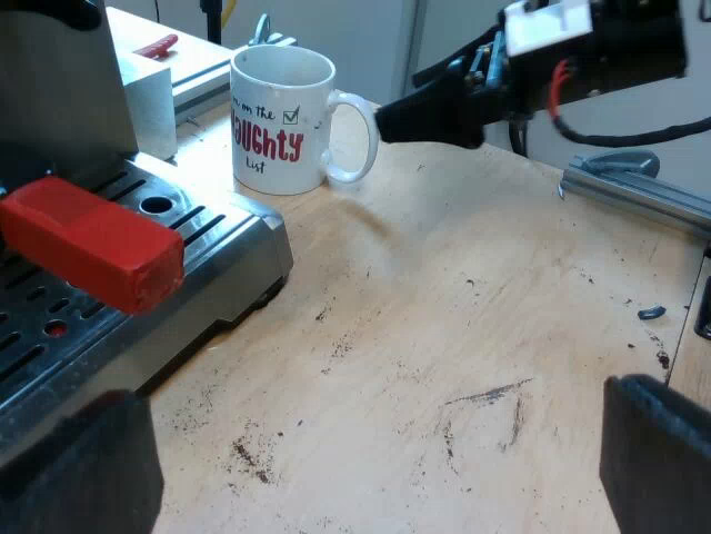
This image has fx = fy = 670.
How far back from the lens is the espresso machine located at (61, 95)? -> 15.3 inches
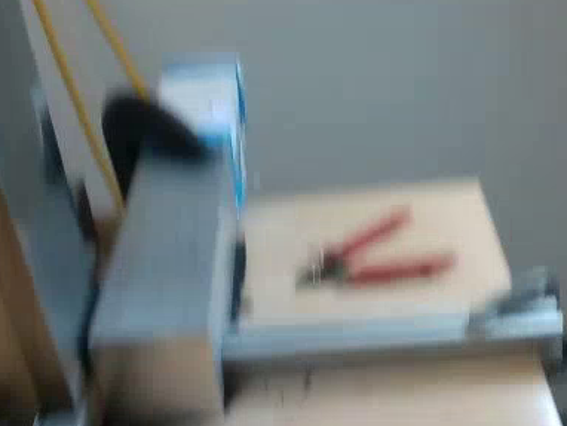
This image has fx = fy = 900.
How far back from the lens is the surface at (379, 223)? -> 32.8 inches
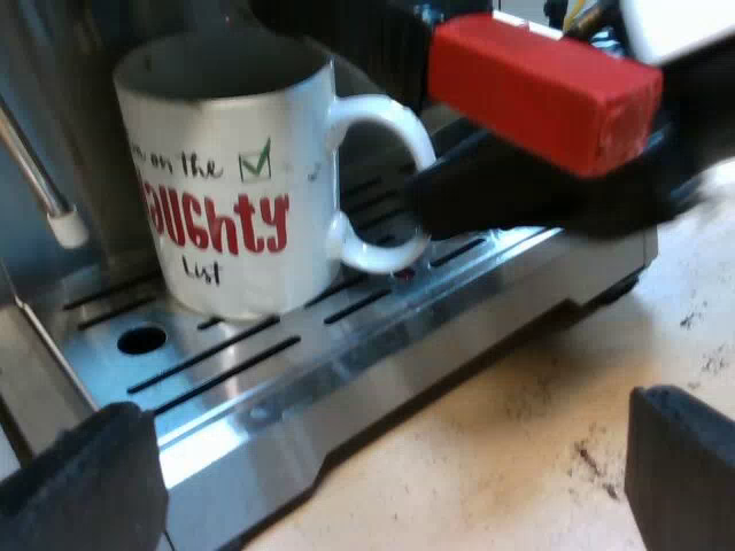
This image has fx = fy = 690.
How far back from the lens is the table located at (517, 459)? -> 11.9 inches
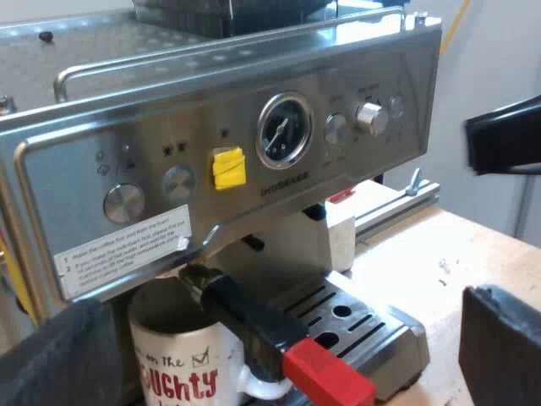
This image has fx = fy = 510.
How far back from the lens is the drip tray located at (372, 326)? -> 18.8 inches
